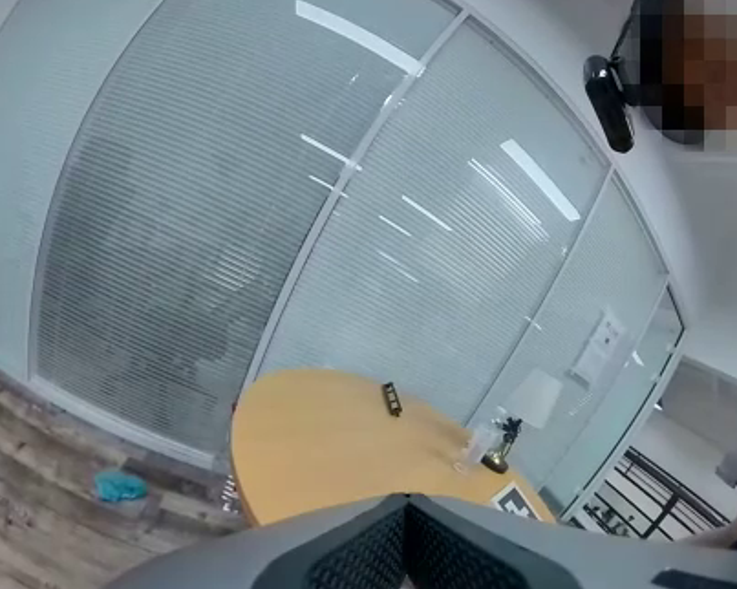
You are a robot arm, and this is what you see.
### Say whether point (337, 103) sits closer to the lens than point (648, 494) does. Answer yes or no.
Yes

### I'd like the distance from the camera to point (533, 185). Tell me briefly.
About 1.164 m from the camera.

### Depth to point (262, 150), please. Tell me briefly.
Roughly 0.975 m.

### Determine the distance from point (487, 253) to point (337, 103). Answer in a sentence.
I'd say 0.853 m.

### Work out how far point (401, 191) is from the camera's viewpoint. Answer in a sentence.
It's about 1.075 m away.

### what is distance of point (487, 253) to the camera
Tell me briefly.
Approximately 1.171 m.

